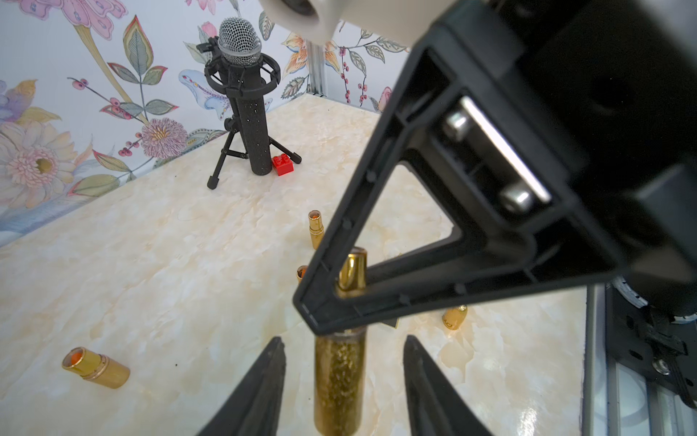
Query: For this photo, is the surface at <566, 363> or the surface at <75, 123> closer to the camera?
Result: the surface at <566, 363>
Query: Could you check which is nearer to the camera, the surface at <122, 264> or the surface at <442, 379>?
Result: the surface at <442, 379>
Query: Estimate how far from the lens the surface at <152, 224> is. Measure in meters.
Result: ~0.391 m
Query: What depth would a depth sensor at the camera report for the surface at <224, 295>, in meters?
Result: ~0.306 m
Query: I need the actual distance from the surface at <152, 224> to the surface at <75, 123>, not the on-screen one. Measure in meters.
Result: ~0.217 m
Query: i need the depth for the surface at <142, 238>
Measure in meters.
Result: ~0.373 m
